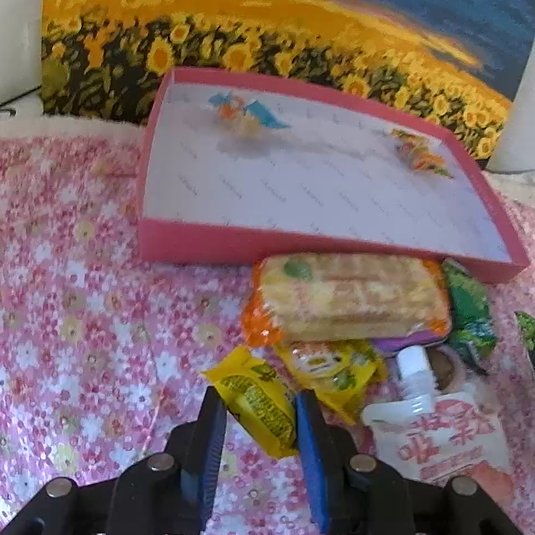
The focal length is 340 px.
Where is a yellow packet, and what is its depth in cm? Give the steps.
Pixel: (257, 404)
Edge pixels: (239, 422), (287, 382)
Apparent size = sqrt((287 - 239)^2 + (422 - 382)^2) = 62 px
Physical size: about 2.2 cm
Depth = focal length * physical size / apparent size = 340 * 2.2 / 62 = 12.1 cm
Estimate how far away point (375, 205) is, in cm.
22.2
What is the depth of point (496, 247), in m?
0.235
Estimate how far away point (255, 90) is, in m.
0.236
